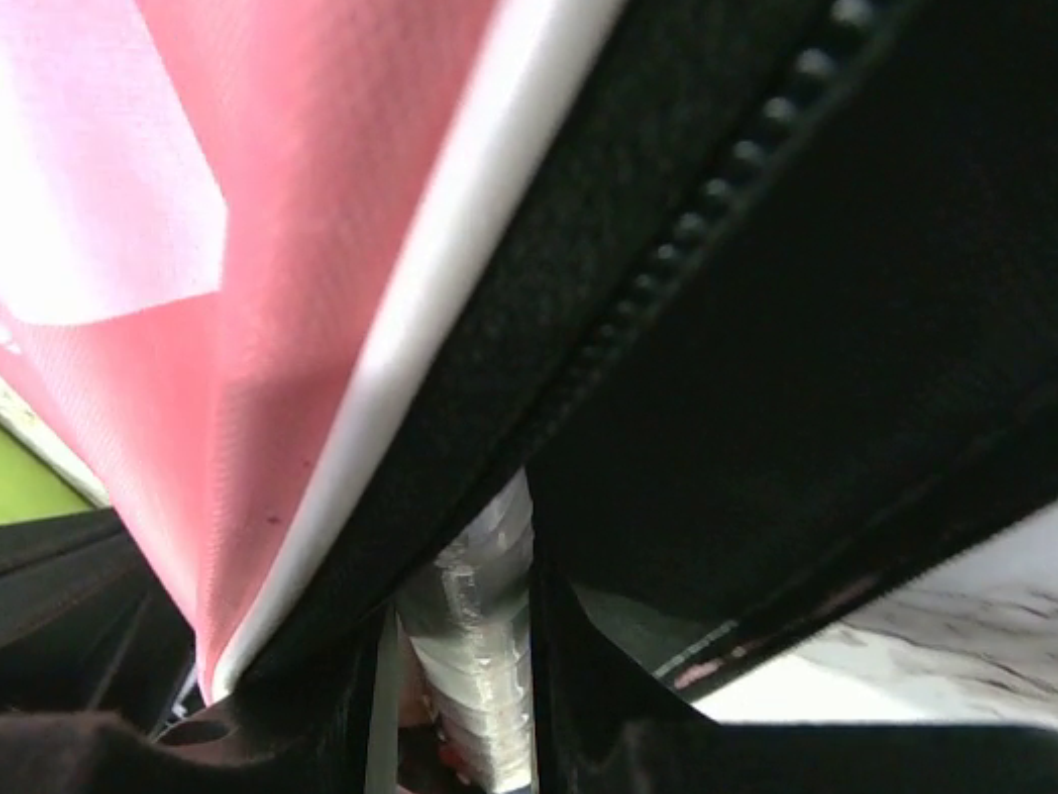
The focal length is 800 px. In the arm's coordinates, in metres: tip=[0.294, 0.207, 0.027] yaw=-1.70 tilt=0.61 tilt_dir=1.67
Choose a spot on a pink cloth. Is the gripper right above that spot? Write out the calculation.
Pink cloth: pixel (148, 182)
Where the gripper would land: (508, 517)
Offset right in the picture ≈ -0.026 m
Offset up in the picture ≈ 0.085 m
Picture right, in the arm's axes = (cos(yaw), sin(yaw)) = (cos(-1.70), sin(-1.70)) = (-0.129, -0.992)
Picture up, in the arm's axes = (-sin(yaw), cos(yaw)) = (0.992, -0.129)
Move = offset right * picture right + offset up * picture up = -0.026 * (-0.129, -0.992) + 0.085 * (0.992, -0.129) = (0.088, 0.015) m
Goal = tip + move = (0.294, 0.207) + (0.088, 0.015) = (0.382, 0.222) m
Length of the move = sqrt(0.088^2 + 0.015^2) = 0.089 m
Lined up (within 0.02 m)? 0.089 >= 0.02, so no
